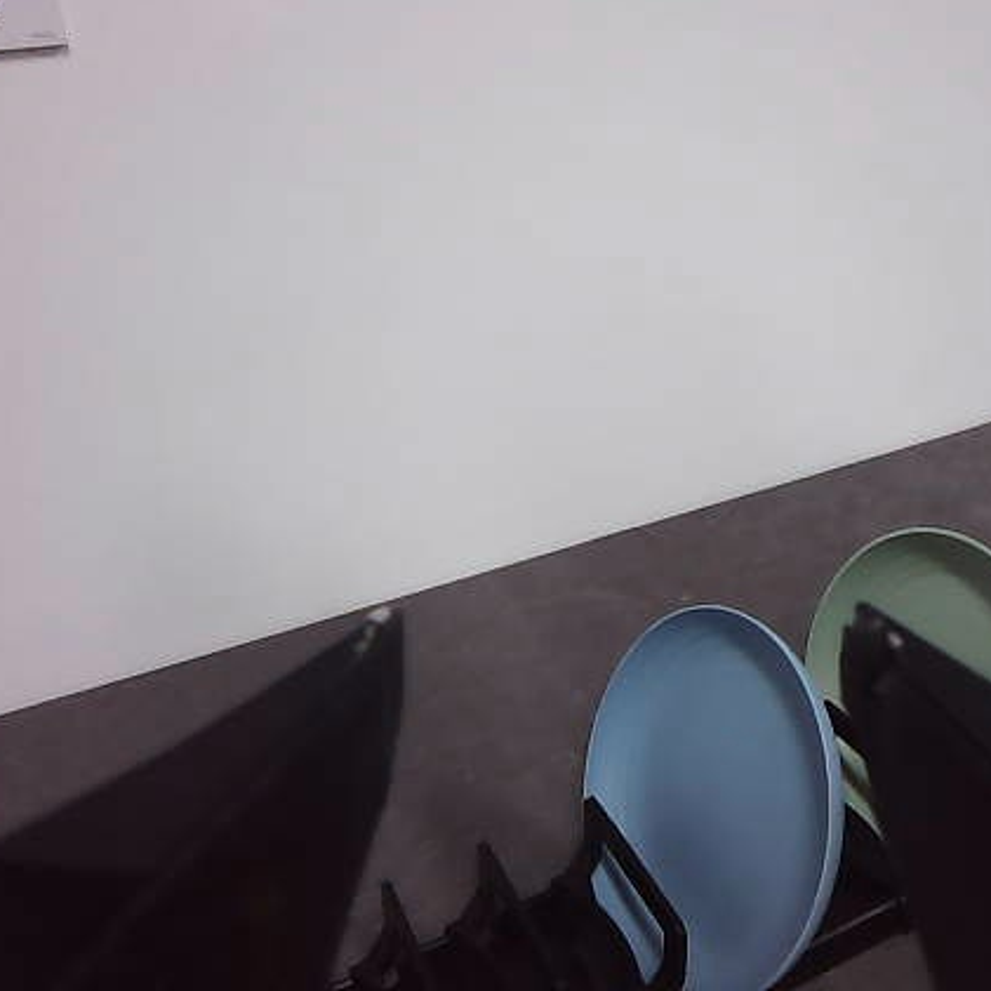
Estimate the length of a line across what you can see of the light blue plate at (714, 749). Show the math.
True span ≈ 19.0 cm
Opposite edges: (646, 632), (806, 944)
Span in pixels = √((806 − 646)² + (944 − 632)²) = 351 px
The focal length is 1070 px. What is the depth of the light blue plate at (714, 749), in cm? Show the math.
Depth = focal length × true span / span in pixels = 1070 × 19.0 / 351 = 57.9 cm
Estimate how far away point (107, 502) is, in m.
0.78
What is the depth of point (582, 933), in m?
0.58
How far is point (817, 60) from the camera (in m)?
0.88
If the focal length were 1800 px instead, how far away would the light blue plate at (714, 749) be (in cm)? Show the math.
Depth = focal length × true span / span in pixels = 1800 × 19.0 / 351 = 97.4 cm
